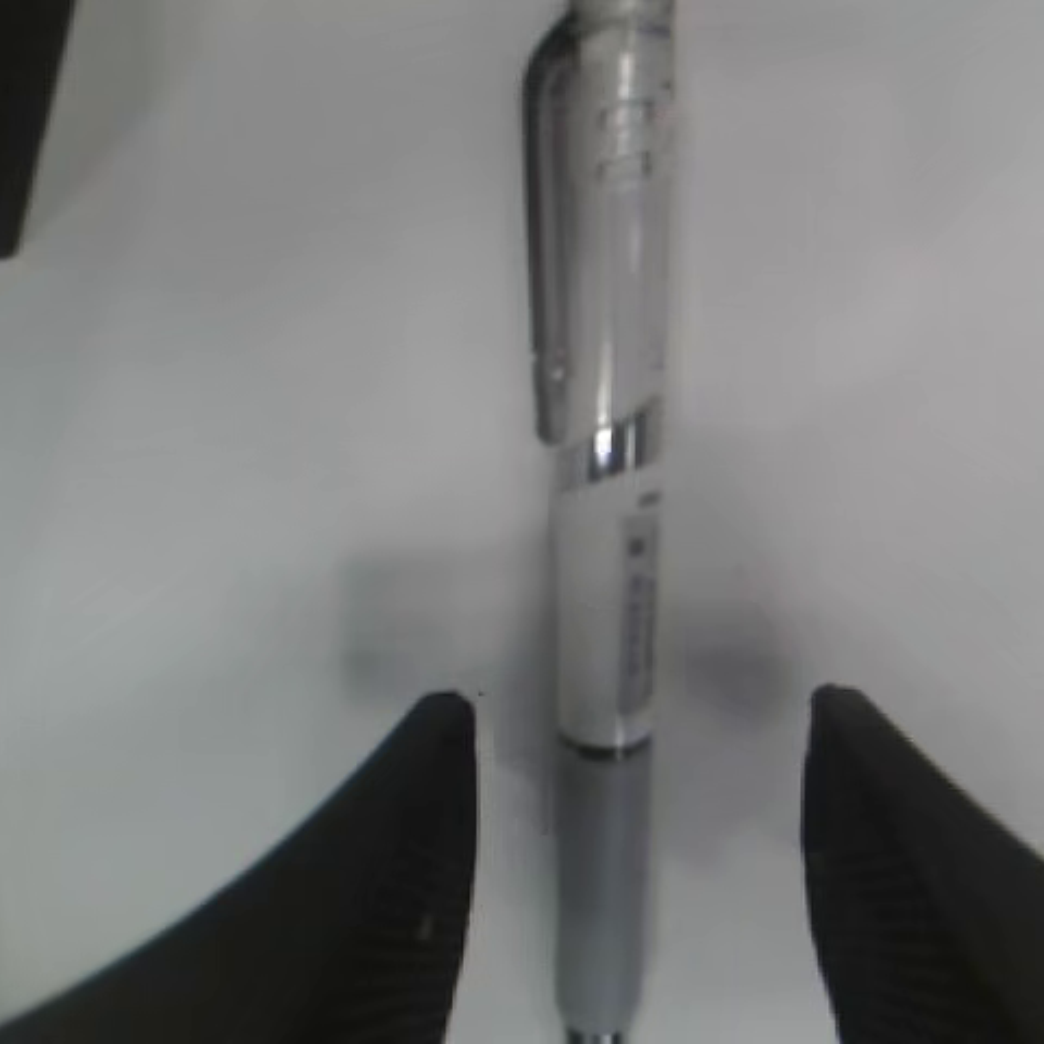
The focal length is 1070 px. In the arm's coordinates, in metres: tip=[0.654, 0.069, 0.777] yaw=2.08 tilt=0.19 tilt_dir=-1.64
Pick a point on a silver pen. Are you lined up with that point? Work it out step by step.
Silver pen: at (599, 544)
Going straight down, the gripper lands at: (648, 737)
Gap right in the picture ~ -0.006 m
Gap up in the picture ~ 0.024 m
Picture right, in the arm's axes = (cos(yaw), sin(yaw)) = (cos(2.08), sin(2.08)) = (-0.487, 0.873)
Picture up, in the arm's axes = (-sin(yaw), cos(yaw)) = (-0.873, -0.487)
Move = gap right * picture right + gap up * picture up = -0.006 * (-0.487, 0.873) + 0.024 * (-0.873, -0.487) = (-0.018, -0.017) m
Target = tip + move = (0.654, 0.069) + (-0.018, -0.017) = (0.636, 0.052) m
Distance to move = sqrt((-0.018)**2 + (-0.017)**2) = 0.025 m
Lined up (within 0.02 m)? 0.025 >= 0.02, so no
